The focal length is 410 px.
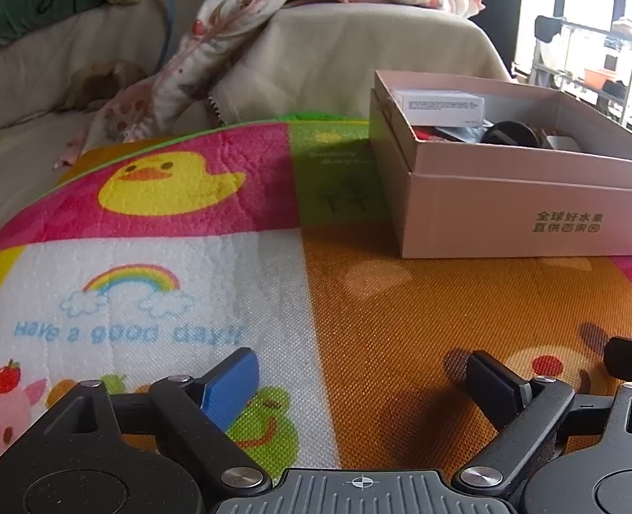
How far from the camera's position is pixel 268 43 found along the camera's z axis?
15.23 inches

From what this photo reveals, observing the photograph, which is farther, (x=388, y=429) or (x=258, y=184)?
(x=258, y=184)

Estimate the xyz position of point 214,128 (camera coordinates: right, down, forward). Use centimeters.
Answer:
(-10.9, -13.4, 40.4)

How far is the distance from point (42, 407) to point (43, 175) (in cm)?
55.4

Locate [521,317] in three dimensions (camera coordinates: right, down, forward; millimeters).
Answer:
(100, 30, 179)

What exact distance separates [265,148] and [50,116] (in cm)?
83.0

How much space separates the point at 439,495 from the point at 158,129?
516mm

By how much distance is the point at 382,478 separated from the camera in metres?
0.06

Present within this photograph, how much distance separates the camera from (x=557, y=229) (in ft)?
0.67

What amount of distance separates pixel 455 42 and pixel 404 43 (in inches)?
2.40

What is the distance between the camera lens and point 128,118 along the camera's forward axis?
62.3cm

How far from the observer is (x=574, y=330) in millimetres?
168

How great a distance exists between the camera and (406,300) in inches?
7.56

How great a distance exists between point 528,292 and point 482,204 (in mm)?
54

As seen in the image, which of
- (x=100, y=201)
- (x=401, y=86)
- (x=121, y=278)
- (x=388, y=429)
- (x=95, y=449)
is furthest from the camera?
(x=401, y=86)

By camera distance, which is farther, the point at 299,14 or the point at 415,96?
the point at 299,14

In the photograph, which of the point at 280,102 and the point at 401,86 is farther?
the point at 280,102

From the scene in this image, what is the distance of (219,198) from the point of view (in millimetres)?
284

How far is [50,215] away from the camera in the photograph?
26.8cm

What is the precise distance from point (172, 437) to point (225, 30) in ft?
1.54

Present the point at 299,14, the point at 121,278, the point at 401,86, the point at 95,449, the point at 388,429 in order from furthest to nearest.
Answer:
the point at 299,14 > the point at 401,86 > the point at 121,278 > the point at 388,429 > the point at 95,449

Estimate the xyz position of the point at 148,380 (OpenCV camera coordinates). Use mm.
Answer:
(-71, 51, 154)

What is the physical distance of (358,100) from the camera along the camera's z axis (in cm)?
43.9
